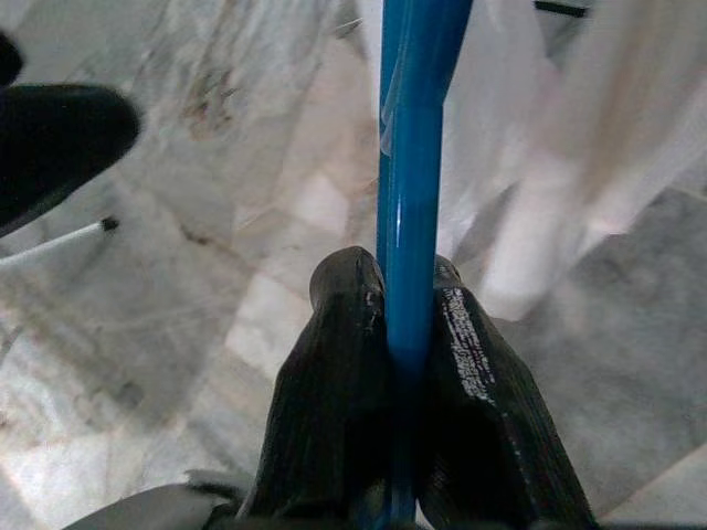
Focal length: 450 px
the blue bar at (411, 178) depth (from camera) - 60 mm
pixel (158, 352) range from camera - 873 mm
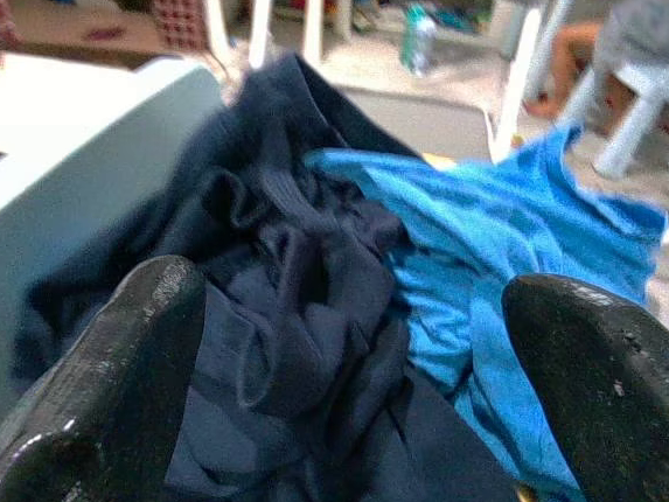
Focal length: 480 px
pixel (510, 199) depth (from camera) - 212 mm
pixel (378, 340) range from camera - 182 mm
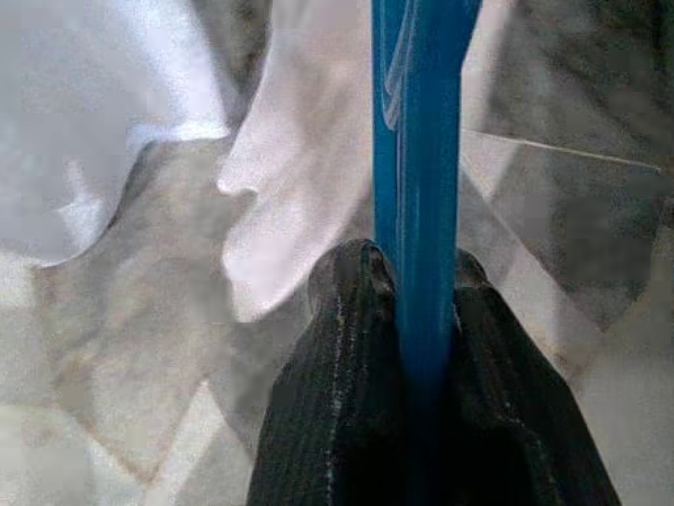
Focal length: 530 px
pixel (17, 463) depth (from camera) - 698 mm
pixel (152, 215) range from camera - 756 mm
